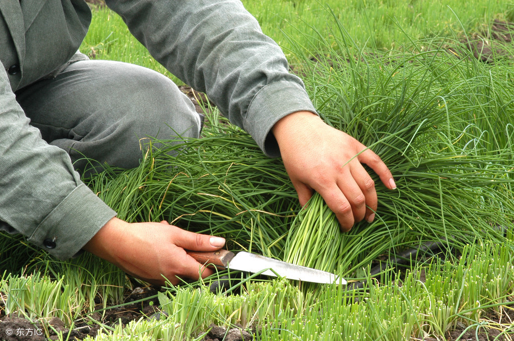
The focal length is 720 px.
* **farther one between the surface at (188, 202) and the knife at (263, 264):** The surface at (188, 202)
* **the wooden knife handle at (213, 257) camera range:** 1023 mm
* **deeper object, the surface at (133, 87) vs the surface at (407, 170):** The surface at (133, 87)
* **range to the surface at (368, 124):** 1129 mm
